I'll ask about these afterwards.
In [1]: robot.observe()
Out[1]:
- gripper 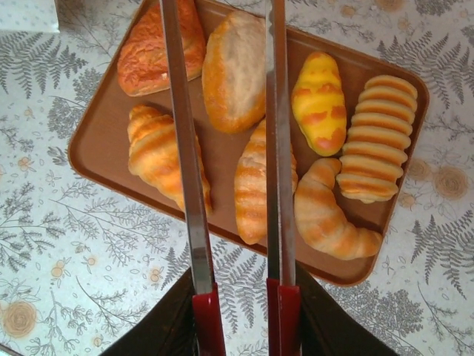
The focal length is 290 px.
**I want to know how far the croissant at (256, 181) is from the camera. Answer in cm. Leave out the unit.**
29.3

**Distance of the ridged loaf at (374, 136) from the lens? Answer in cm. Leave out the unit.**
30.5

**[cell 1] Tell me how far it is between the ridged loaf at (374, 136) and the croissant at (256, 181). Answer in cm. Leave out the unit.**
13.6

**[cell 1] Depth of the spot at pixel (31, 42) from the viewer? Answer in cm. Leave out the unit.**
38.2

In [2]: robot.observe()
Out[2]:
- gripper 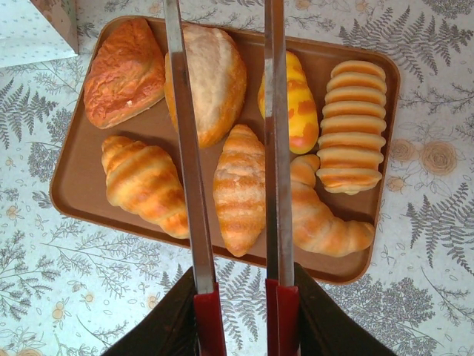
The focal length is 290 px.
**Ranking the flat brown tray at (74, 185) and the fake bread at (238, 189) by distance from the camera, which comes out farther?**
flat brown tray

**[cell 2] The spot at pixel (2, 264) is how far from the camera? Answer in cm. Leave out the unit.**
35.3

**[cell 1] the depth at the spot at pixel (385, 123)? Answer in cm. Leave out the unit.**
30.6

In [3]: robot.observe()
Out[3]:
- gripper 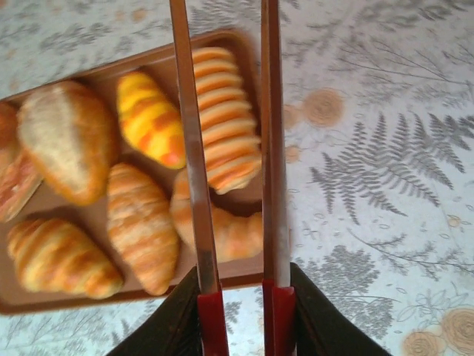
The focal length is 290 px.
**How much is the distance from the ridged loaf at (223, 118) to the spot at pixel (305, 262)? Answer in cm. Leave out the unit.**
16.0

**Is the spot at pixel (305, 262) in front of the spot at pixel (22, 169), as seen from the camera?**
yes

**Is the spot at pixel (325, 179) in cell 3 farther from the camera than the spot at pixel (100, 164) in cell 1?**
no

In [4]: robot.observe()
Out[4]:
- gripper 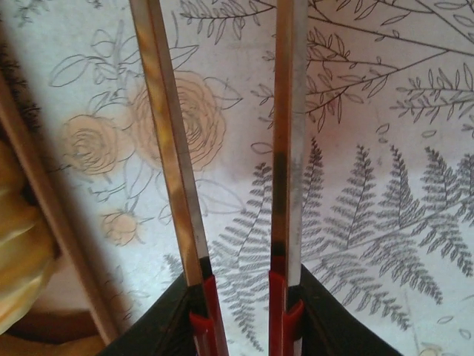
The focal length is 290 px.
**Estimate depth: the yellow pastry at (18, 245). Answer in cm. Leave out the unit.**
11.4

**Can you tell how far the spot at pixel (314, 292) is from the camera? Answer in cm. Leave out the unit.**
6.9

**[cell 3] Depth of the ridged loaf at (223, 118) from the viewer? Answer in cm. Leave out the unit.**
26.9

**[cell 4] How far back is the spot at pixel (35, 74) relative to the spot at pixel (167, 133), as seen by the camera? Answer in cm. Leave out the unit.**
5.0

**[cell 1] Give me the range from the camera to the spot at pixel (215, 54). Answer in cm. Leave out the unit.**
30.4

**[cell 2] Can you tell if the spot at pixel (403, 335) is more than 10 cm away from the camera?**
yes

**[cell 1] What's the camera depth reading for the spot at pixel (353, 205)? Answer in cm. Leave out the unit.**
33.0

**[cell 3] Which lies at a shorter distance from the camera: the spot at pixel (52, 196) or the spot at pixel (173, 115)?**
spot at pixel (173, 115)

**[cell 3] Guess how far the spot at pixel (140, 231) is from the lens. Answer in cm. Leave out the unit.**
27.3

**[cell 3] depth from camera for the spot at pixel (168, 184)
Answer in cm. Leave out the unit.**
31.3

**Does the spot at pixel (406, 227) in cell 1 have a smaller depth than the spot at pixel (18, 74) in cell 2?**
yes

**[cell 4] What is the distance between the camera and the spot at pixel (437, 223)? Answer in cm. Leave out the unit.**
11.7

